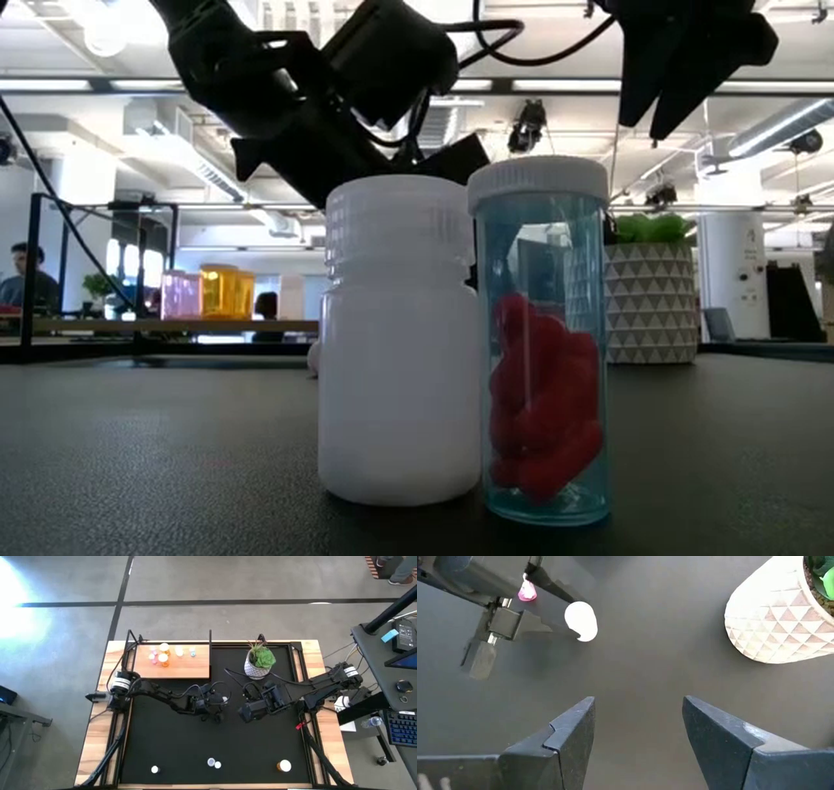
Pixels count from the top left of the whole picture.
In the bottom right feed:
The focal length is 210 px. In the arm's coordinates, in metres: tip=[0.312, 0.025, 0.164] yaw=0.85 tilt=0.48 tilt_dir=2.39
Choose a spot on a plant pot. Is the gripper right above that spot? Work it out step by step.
Plant pot: at (775, 614)
Spot straight below the gripper: (631, 702)
Offset right in the picture: about 0.146 m
Offset up in the picture: about 0.091 m
Picture right, in the arm's axes = (cos(yaw), sin(yaw)) = (cos(0.85), sin(0.85)) = (0.660, 0.751)
Picture up, in the arm's axes = (-sin(yaw), cos(yaw)) = (-0.751, 0.660)
Move = offset right * picture right + offset up * picture up = 0.146 * (0.660, 0.751) + 0.091 * (-0.751, 0.660) = (0.028, 0.170) m
Goal = tip + move = (0.312, 0.025) + (0.028, 0.170) = (0.340, 0.195) m
Distance to move = sqrt(0.028^2 + 0.170^2) = 0.172 m
Lined up (within 0.02 m)? 0.172 >= 0.02, so no
